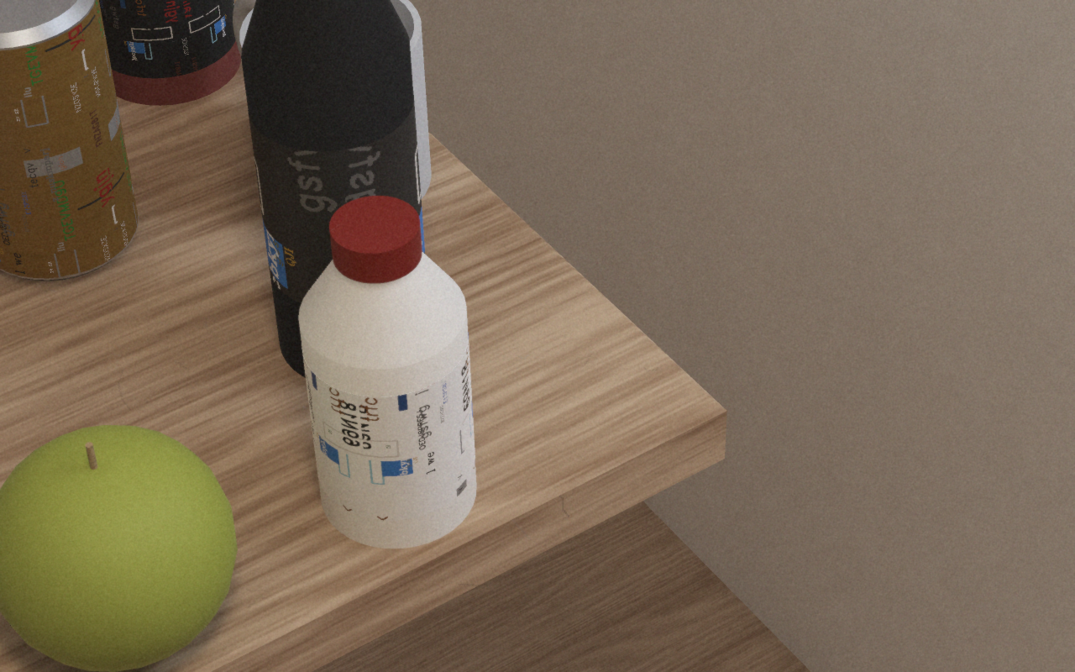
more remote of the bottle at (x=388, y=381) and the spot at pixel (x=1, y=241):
spot at pixel (x=1, y=241)
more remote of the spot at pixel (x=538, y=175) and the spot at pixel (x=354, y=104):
spot at pixel (x=538, y=175)
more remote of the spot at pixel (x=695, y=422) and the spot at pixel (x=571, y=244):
spot at pixel (x=571, y=244)
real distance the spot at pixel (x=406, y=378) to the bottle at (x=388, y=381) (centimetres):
0.6
